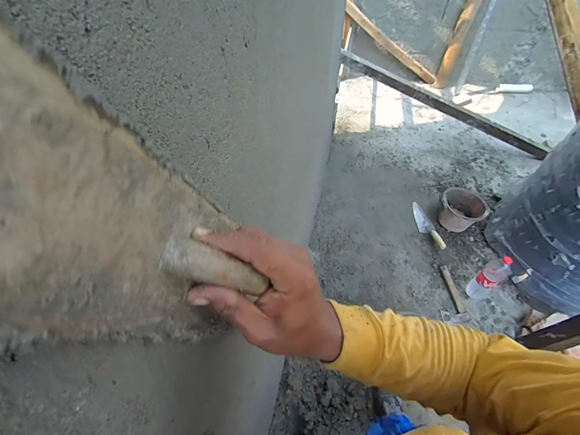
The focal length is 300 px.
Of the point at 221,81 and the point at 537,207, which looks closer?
the point at 221,81

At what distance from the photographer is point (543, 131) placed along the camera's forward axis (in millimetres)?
2111

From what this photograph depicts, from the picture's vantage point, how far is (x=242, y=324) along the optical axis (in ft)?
0.758

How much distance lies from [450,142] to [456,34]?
2.864 feet

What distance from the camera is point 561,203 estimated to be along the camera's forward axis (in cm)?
114.8

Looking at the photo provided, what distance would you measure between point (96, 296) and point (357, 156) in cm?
213.9

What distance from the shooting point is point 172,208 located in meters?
0.180

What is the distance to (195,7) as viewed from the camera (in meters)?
0.181

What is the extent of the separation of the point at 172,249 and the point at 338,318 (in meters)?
0.175

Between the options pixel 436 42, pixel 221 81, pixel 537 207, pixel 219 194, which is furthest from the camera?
pixel 436 42

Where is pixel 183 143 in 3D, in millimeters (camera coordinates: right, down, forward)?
(-69, -48, 193)

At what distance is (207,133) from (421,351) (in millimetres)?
295

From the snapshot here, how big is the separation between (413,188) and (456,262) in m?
0.559

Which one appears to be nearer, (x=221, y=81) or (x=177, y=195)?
(x=177, y=195)

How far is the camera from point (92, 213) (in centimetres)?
12.0

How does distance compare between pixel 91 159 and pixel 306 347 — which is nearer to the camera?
pixel 91 159

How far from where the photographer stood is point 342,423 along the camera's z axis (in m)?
1.178

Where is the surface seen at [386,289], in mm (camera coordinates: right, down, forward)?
(505, 377, 1555)

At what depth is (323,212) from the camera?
1.865 meters

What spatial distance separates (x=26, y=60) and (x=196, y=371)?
0.253 metres

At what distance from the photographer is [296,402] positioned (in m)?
1.220

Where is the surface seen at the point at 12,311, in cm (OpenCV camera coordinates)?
(-8.8, 3.0, 9.4)

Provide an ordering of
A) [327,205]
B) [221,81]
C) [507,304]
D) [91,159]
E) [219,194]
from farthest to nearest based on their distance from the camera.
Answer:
1. [327,205]
2. [507,304]
3. [219,194]
4. [221,81]
5. [91,159]
